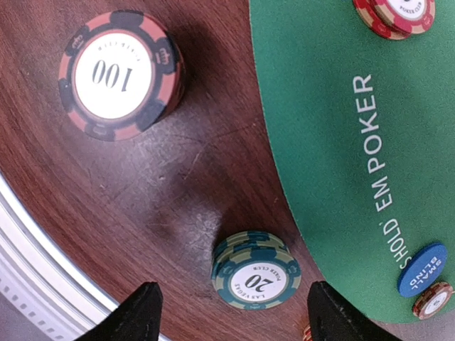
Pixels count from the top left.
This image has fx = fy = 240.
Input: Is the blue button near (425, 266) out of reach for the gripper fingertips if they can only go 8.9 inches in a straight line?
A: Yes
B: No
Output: B
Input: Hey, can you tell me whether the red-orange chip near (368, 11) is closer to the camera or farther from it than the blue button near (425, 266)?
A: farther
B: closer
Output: B
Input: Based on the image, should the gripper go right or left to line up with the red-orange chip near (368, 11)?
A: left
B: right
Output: B
